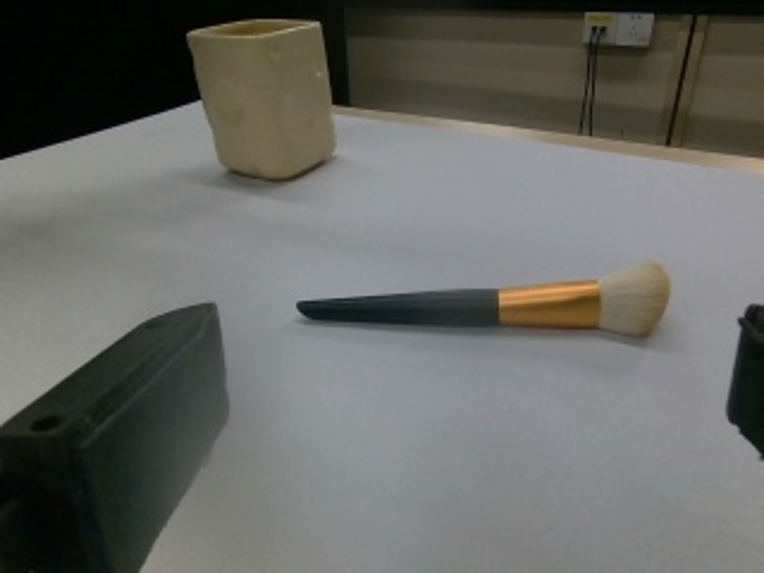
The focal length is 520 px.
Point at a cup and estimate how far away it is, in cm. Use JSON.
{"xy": [259, 56], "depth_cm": 36.0}
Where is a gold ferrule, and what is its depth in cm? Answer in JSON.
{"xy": [562, 304], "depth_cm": 23.8}
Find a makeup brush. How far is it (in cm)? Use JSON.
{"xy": [617, 304], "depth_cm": 23.2}
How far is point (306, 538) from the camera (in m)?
0.163
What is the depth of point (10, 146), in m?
0.721
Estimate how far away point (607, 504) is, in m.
0.168
